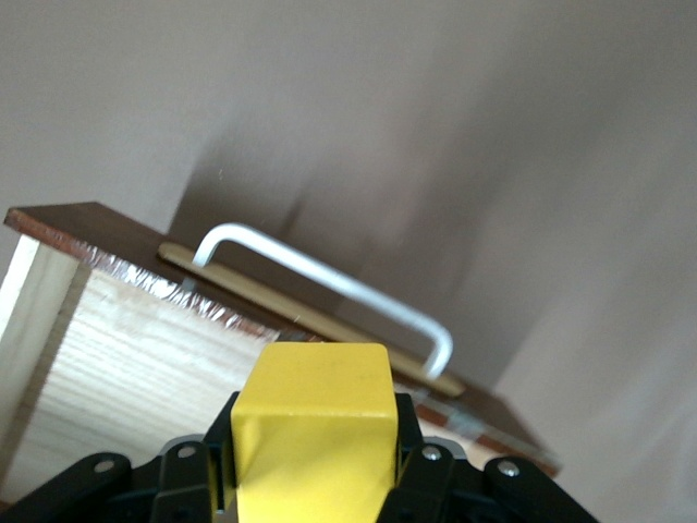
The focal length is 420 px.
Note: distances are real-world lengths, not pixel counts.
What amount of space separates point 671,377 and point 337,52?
0.474 metres

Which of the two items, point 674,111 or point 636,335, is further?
point 636,335

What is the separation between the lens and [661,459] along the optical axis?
0.472 metres

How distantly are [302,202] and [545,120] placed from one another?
231mm

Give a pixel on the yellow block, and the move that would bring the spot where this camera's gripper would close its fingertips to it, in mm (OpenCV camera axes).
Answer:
(314, 437), offset (0, -9, -42)

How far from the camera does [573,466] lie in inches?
18.55

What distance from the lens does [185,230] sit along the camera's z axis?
1.288 feet

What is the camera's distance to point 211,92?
36.3 centimetres

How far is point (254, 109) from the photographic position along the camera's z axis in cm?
36.7

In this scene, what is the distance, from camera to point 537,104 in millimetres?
373

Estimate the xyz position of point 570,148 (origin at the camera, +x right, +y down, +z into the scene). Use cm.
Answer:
(20.0, -10.5, 38.3)

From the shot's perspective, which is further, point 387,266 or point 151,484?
point 387,266

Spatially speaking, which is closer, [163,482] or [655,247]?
[163,482]

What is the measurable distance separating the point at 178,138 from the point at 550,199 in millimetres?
345

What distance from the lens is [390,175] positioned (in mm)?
385

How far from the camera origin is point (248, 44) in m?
0.354

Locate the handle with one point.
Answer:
(328, 286)

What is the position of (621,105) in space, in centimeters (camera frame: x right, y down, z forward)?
(24.2, -14.2, 37.4)

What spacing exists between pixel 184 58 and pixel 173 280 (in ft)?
0.772
